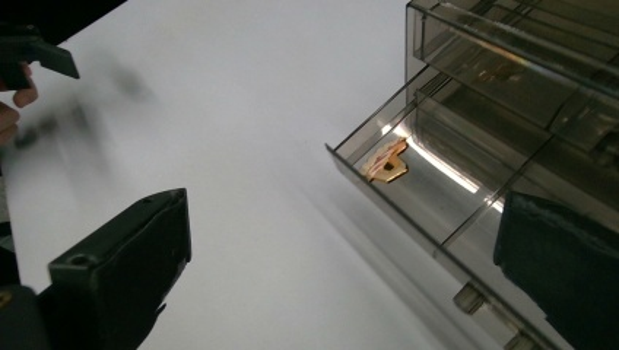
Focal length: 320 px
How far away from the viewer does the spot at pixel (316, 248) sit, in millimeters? That's 213 mm.
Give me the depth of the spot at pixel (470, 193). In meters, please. Roughly 0.20 m.
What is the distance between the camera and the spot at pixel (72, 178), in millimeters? 319 mm from the camera.
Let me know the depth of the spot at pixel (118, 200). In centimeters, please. 29 cm or so.
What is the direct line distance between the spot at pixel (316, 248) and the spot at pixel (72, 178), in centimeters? Looks like 27 cm.
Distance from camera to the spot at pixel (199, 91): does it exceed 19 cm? yes
